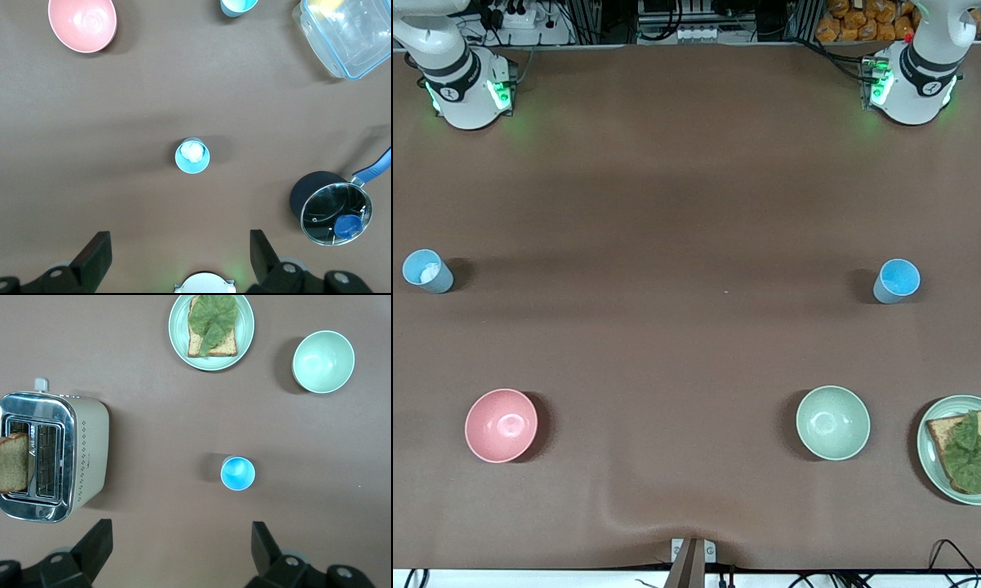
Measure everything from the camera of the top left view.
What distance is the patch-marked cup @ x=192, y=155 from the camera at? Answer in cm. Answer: roughly 57.0cm
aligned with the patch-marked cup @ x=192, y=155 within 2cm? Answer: yes
